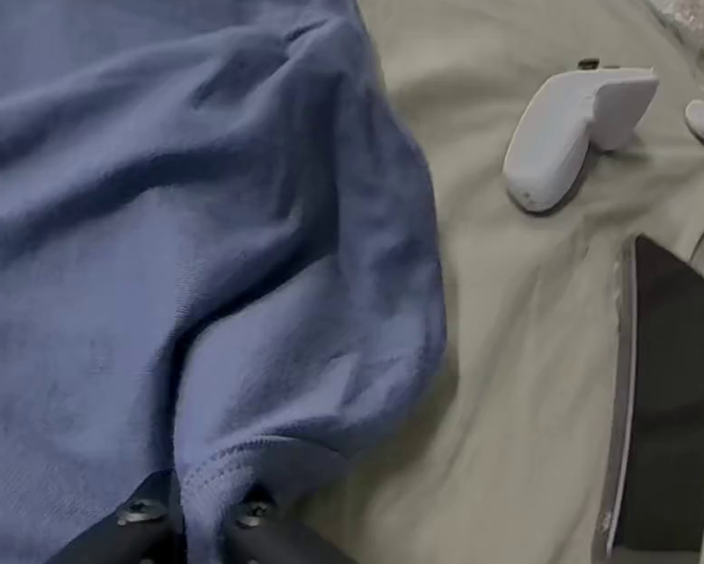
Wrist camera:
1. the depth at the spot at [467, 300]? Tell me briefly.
About 19.8 centimeters from the camera.
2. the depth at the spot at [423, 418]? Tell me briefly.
About 17.3 centimeters from the camera.
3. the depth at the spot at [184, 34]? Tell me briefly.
About 18.6 centimeters from the camera.
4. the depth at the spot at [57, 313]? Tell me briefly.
About 13.0 centimeters from the camera.
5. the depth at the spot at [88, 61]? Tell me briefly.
About 16.3 centimeters from the camera.
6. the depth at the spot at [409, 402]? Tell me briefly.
About 14.7 centimeters from the camera.
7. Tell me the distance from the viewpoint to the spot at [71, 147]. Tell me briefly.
Somewhere near 14.3 centimeters.
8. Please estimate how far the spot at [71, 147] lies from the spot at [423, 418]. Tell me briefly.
14.9 centimeters
